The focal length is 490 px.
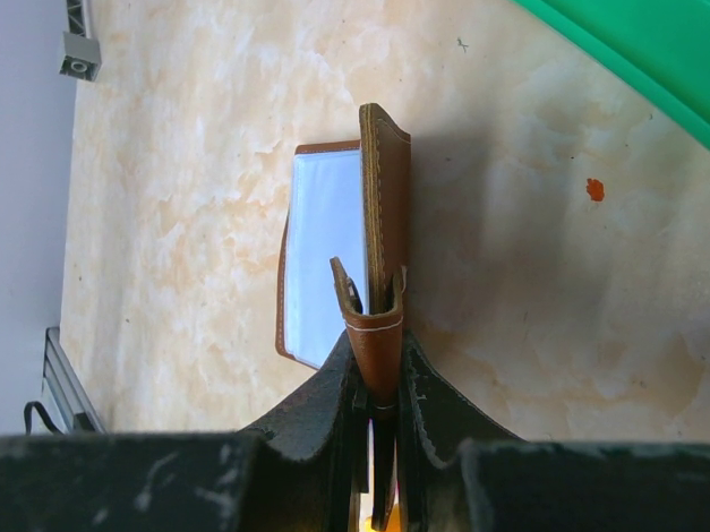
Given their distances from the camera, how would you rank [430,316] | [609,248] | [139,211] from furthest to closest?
[139,211] > [430,316] > [609,248]

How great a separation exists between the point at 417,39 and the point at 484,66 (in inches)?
1.44

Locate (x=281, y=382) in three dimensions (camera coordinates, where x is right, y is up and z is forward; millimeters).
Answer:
(-38, -61, 259)

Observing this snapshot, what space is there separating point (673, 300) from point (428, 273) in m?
0.08

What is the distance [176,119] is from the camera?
371 millimetres

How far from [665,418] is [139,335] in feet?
1.34

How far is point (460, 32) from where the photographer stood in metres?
0.17

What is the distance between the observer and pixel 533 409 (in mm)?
148

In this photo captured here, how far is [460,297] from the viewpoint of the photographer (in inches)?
6.70

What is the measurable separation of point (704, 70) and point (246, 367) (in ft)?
0.85

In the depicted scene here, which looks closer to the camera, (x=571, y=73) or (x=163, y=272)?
(x=571, y=73)

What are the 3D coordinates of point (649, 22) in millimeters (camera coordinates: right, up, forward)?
(54, 45, 85)

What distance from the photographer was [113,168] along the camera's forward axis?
1.601 ft

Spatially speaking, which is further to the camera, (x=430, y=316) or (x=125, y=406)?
(x=125, y=406)

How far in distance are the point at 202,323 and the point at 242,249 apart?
2.90 inches

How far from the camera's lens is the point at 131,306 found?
17.52 inches

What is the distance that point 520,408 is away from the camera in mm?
151

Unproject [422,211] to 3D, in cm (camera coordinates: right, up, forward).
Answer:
(2.6, 2.1, 18.4)

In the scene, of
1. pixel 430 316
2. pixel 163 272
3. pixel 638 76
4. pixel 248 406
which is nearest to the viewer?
pixel 638 76

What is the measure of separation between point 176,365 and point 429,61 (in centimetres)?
28.6

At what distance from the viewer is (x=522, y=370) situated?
15.1 cm

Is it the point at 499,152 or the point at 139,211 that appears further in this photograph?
the point at 139,211

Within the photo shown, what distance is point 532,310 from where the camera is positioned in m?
0.15
